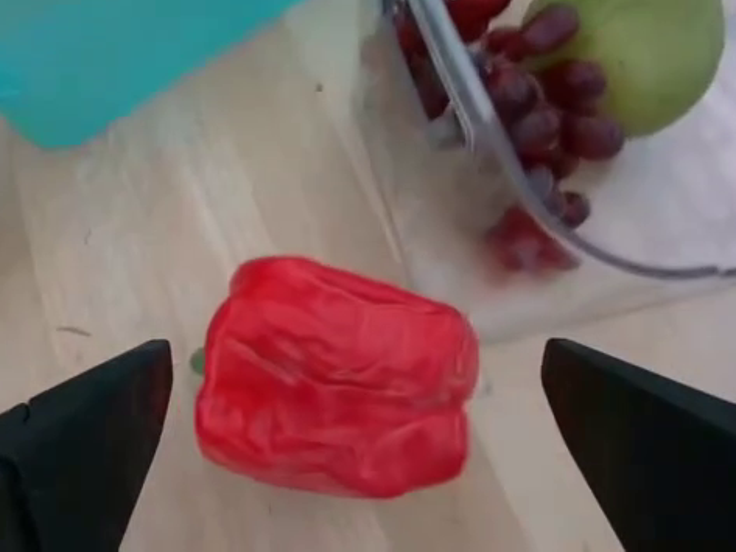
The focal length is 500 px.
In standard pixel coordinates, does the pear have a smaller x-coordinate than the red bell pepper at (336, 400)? no
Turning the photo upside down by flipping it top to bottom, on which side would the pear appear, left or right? right
